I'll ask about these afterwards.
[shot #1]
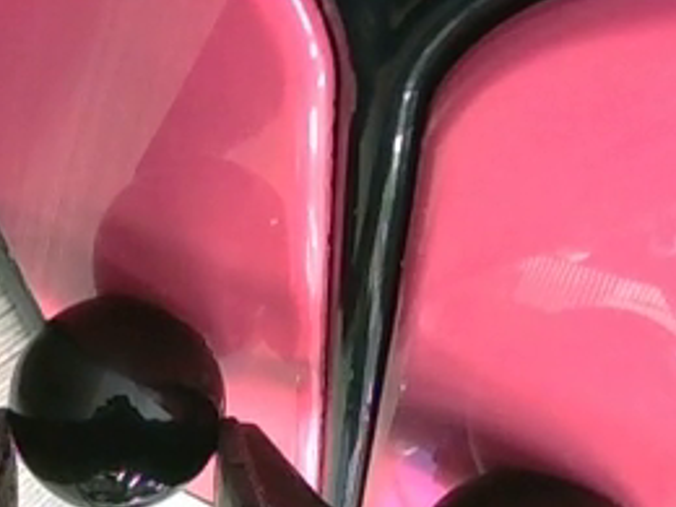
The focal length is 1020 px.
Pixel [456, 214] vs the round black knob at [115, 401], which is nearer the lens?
pixel [456, 214]

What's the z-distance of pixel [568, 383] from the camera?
about 0.110 meters

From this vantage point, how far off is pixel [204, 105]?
about 0.092 meters

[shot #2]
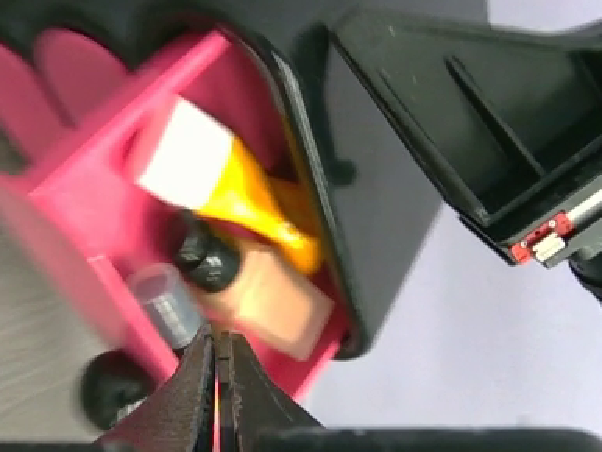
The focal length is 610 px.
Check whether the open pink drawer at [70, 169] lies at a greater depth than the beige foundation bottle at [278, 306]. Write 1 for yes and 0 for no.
0

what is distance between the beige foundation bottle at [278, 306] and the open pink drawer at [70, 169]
about 0.114 meters

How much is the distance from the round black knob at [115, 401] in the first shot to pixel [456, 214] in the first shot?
about 0.060 meters

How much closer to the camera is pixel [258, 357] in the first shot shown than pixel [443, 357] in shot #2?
0.516 meters

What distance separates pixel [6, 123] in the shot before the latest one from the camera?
about 0.111 meters

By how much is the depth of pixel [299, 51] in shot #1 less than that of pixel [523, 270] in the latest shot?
0.514 meters

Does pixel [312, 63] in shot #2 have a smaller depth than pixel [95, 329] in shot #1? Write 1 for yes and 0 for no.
0

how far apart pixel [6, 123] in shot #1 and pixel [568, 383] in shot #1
about 0.066 meters

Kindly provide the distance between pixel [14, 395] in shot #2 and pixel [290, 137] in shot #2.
about 0.237 meters

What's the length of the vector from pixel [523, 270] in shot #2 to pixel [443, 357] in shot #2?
about 0.126 meters

